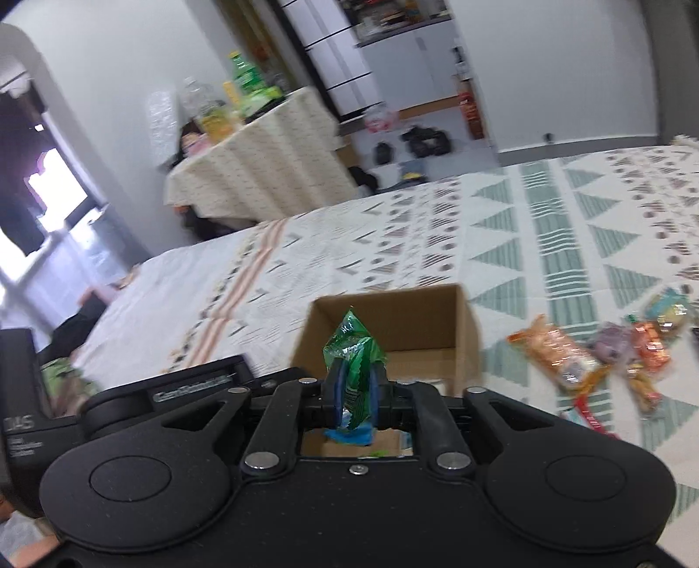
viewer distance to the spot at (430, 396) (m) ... 0.09
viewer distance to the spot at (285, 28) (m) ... 2.37
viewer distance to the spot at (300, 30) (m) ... 2.39
